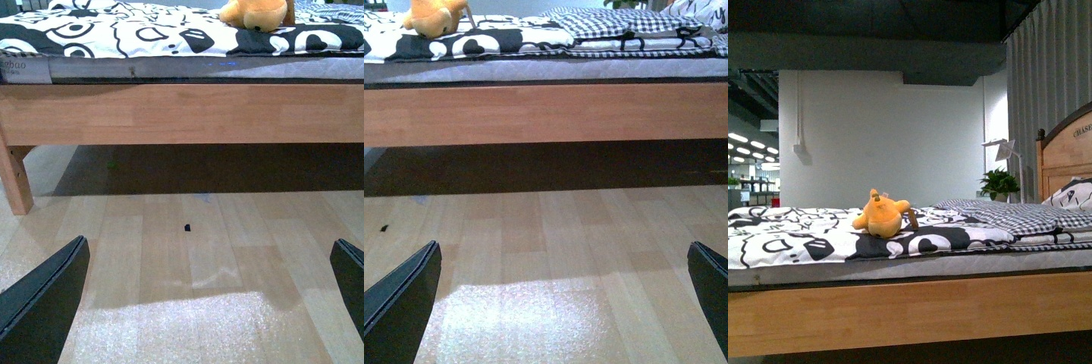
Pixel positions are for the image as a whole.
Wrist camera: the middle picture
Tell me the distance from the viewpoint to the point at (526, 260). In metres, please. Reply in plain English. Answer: Relative to the camera, the point at (526, 260) sits at a depth of 0.844 metres.
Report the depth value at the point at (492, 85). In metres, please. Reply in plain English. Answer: Seen from the camera, the point at (492, 85) lies at a depth of 0.811 metres.
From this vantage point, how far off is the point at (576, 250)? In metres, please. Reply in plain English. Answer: The point at (576, 250) is at a depth of 0.884 metres.
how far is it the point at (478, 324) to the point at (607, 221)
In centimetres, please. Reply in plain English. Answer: The direct distance between the point at (478, 324) and the point at (607, 221) works out to 52.1 centimetres.
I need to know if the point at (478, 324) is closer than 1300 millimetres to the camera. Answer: Yes
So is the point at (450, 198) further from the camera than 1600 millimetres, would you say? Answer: No
